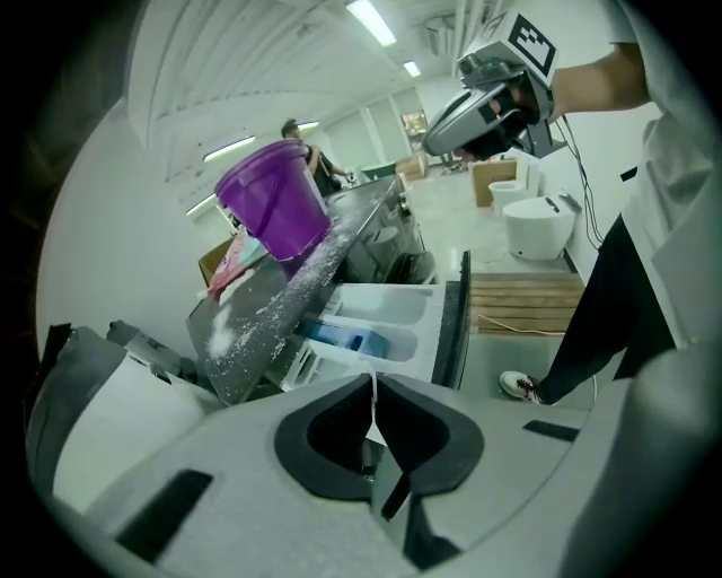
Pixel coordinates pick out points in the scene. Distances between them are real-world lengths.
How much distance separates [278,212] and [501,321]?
128.7 cm

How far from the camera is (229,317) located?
0.228 metres

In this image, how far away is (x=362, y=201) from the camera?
34.2 centimetres

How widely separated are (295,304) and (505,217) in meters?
1.790

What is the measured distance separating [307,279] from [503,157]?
307.7 cm

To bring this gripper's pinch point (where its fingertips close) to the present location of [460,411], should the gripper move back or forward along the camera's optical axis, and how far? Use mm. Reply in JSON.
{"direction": "back", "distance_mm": 55}

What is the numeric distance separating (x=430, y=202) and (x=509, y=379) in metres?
2.963

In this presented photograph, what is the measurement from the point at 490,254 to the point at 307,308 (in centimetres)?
190.9

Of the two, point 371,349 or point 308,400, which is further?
point 371,349

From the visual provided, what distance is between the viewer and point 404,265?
36.5 centimetres

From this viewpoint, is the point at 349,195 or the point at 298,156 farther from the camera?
the point at 349,195

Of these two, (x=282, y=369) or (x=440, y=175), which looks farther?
(x=440, y=175)

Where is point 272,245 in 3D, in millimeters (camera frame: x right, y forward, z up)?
(-158, 259, 74)

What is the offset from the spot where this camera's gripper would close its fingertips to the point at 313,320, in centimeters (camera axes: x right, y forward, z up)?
(-6.9, 7.5, 1.9)

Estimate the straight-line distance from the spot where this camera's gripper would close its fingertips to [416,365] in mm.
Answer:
41

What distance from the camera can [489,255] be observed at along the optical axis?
149.9 centimetres

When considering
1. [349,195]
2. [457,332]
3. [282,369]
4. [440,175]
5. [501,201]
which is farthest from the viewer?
[440,175]

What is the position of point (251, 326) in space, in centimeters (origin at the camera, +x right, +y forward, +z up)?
(-14.1, 18.2, -4.6)

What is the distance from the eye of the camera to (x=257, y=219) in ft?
0.716

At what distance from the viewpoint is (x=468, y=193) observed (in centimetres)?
250.6

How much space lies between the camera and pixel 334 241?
0.810ft

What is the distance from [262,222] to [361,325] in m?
0.209

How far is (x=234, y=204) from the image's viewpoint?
0.199m

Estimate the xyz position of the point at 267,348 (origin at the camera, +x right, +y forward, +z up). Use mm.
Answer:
(-94, 144, -56)

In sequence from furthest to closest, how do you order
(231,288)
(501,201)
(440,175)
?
(440,175)
(501,201)
(231,288)

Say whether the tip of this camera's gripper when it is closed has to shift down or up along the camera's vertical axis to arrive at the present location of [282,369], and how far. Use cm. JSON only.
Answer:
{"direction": "down", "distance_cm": 2.8}

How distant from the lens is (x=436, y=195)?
287.6 cm
